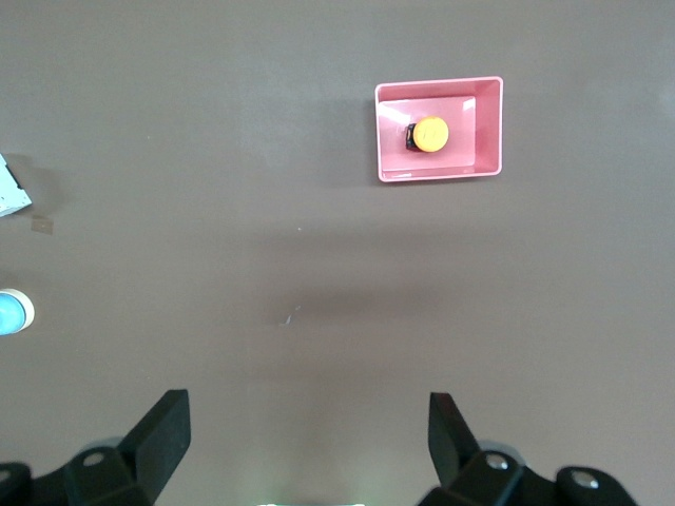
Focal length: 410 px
distance from camera to the yellow button?
=> ~45.4 cm
Tell me the sideways distance I'd have to cover to line up with the yellow button.
=> Right by 11.4 cm
From the end effector's own viewpoint, up or down to point at the yellow button?
=> Up
